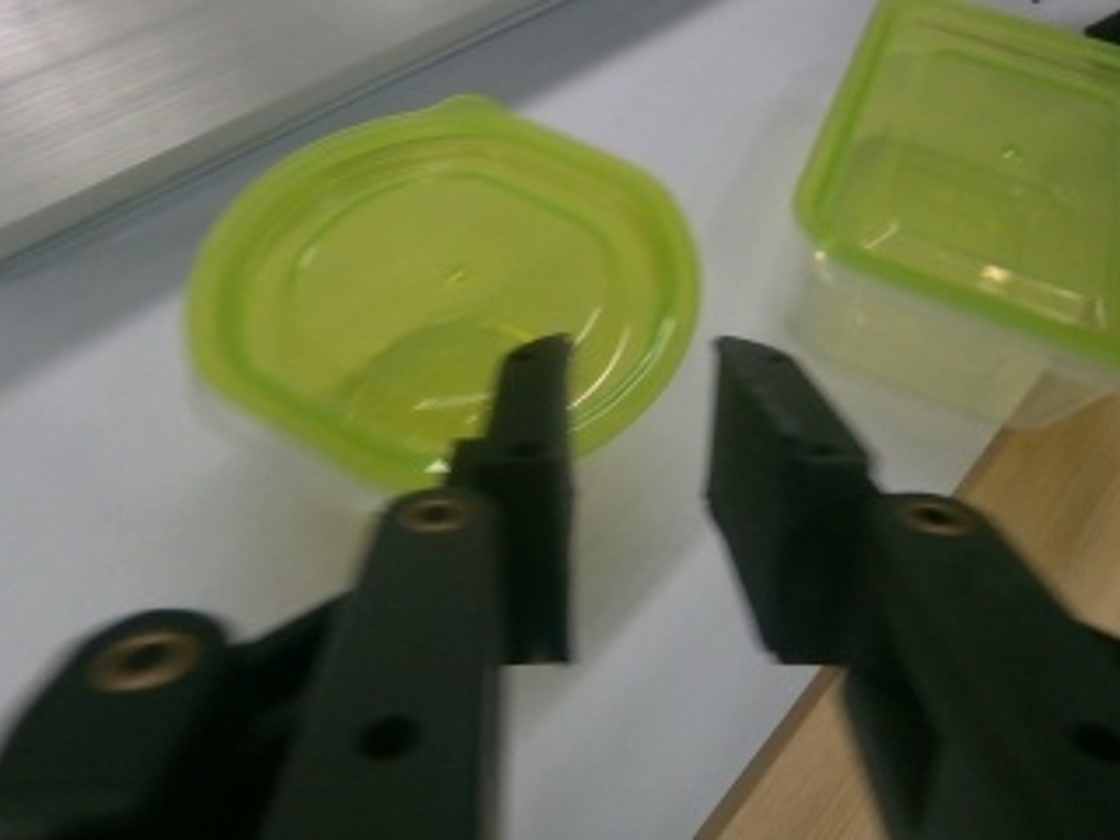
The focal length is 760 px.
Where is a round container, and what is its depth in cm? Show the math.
Location: (446, 288)
Endpoints: (259, 179), (642, 411)
Apparent size = sqrt((642 - 259)**2 + (411 - 179)**2) = 448 px
Real size ~ 10.4 cm
Distance from the camera = focal length * real size / apparent size = 760 * 10.4 / 448 = 17.6 cm
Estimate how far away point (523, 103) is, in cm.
29.5
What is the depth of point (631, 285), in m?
0.188
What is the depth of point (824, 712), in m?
0.182
